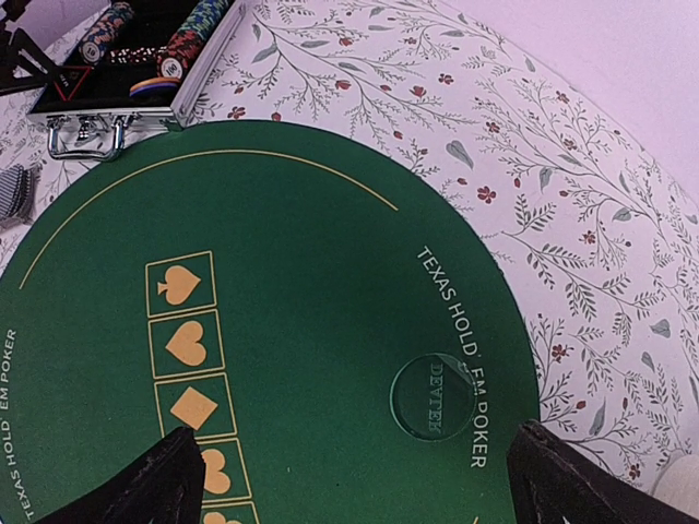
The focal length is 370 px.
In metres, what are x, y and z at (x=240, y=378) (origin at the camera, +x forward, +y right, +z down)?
(0.233, -0.073, 0.079)

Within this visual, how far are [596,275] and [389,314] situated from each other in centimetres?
19.0

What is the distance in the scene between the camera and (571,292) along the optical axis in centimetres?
26.9

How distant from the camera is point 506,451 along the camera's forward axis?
22.1cm

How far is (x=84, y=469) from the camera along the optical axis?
0.196 meters

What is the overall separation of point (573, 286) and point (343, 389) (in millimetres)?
203

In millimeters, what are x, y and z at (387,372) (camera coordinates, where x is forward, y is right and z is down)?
(239, 24, 75)

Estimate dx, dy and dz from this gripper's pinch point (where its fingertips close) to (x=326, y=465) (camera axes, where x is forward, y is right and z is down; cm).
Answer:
(12.1, -1.8, 8.0)

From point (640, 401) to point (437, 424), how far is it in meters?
0.191

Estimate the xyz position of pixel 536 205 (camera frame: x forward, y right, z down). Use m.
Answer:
(0.296, 0.162, -0.047)

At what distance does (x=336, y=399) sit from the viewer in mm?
231

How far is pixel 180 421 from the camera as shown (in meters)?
0.218

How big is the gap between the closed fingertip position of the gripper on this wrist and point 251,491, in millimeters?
164

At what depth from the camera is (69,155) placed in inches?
11.38

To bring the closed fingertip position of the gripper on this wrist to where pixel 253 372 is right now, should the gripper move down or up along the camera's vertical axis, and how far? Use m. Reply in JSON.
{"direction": "down", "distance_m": 0.023}

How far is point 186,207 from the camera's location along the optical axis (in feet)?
0.906

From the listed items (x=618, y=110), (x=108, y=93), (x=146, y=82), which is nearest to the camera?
(x=146, y=82)

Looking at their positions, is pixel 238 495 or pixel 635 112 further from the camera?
pixel 635 112

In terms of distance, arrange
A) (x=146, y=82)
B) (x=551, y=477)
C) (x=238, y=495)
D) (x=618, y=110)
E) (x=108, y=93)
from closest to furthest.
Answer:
(x=551, y=477) → (x=238, y=495) → (x=146, y=82) → (x=108, y=93) → (x=618, y=110)

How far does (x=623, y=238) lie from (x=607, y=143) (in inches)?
4.75

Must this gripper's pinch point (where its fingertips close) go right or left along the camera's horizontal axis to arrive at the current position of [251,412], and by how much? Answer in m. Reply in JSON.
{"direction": "left", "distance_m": 0.067}

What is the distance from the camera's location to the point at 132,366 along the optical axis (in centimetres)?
22.9

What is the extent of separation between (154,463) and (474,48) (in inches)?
18.25

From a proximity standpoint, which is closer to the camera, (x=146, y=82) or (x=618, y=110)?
(x=146, y=82)

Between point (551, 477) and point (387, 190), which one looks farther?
point (387, 190)

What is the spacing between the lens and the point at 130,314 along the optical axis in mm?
242

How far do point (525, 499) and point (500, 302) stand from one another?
0.196 meters
